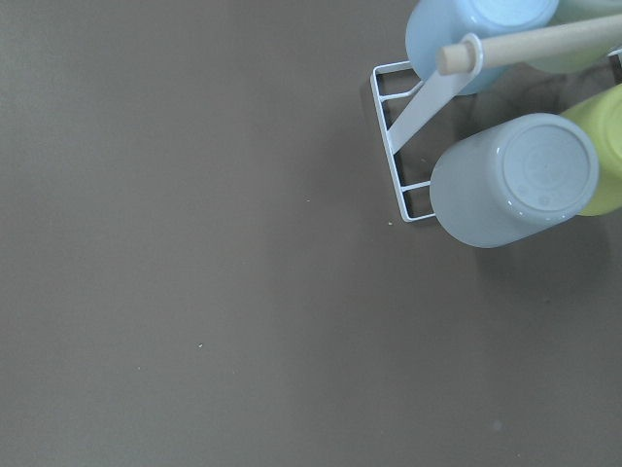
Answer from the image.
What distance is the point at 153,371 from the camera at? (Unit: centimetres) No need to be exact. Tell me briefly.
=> About 36 cm.
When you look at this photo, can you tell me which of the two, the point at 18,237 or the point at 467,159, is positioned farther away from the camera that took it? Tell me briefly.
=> It's the point at 18,237.
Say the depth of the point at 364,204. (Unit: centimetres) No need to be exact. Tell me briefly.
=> The point at 364,204 sits about 38 cm away.
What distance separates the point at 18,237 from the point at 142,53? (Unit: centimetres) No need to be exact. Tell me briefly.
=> Straight line: 18 cm.
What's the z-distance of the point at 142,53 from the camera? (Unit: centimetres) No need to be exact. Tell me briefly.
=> That's 38 cm.
